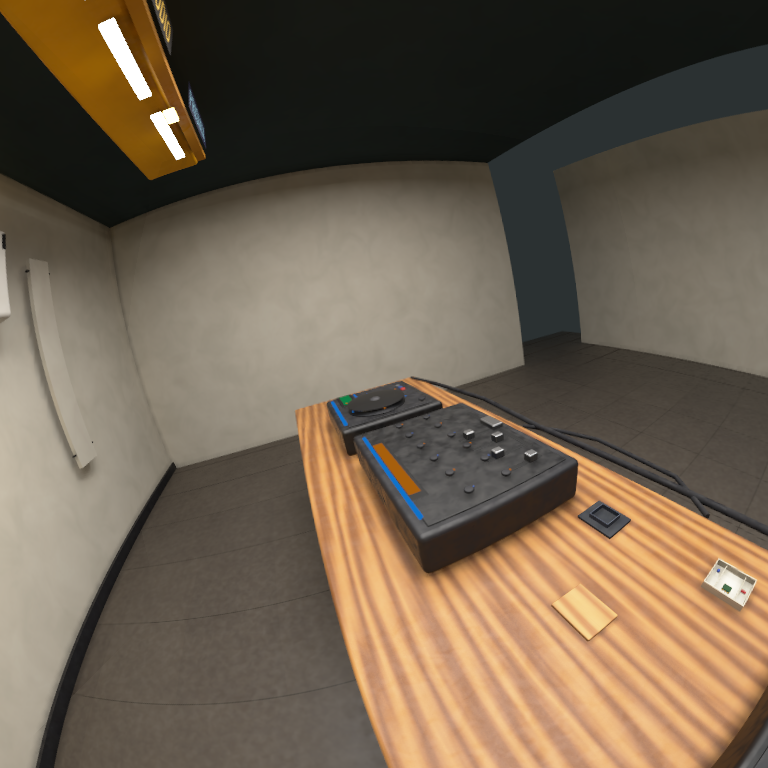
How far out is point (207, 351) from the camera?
3.43 metres

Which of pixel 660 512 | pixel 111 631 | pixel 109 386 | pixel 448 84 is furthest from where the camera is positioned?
pixel 109 386

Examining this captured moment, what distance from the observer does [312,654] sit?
44.68 inches

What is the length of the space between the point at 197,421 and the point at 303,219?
2.73 meters

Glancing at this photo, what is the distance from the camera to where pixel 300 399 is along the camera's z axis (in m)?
3.88

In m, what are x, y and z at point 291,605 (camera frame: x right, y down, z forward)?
(-0.502, 1.202, 1.453)

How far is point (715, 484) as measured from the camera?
4.280 feet

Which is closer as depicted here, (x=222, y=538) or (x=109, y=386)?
(x=222, y=538)

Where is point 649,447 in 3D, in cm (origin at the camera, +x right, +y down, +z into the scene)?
(210.3, 50.3, 197.2)

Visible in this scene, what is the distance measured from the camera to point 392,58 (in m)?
1.51

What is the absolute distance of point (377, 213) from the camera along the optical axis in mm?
3696

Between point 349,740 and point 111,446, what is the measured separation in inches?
117.02

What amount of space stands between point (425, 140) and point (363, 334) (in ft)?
8.22

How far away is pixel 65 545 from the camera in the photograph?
125.1 cm

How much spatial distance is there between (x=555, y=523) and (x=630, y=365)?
13.800ft

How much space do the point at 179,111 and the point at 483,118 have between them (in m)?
2.95

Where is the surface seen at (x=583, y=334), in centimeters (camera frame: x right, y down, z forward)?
(369.3, -91.6, 526.4)

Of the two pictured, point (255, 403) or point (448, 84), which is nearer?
point (448, 84)

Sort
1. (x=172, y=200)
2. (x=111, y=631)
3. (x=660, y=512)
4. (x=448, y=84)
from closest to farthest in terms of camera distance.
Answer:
1. (x=660, y=512)
2. (x=111, y=631)
3. (x=448, y=84)
4. (x=172, y=200)

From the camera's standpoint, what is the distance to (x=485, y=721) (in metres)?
0.33

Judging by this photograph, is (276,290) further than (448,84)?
Yes

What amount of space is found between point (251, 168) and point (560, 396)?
14.055ft

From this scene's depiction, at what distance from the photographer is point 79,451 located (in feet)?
5.39
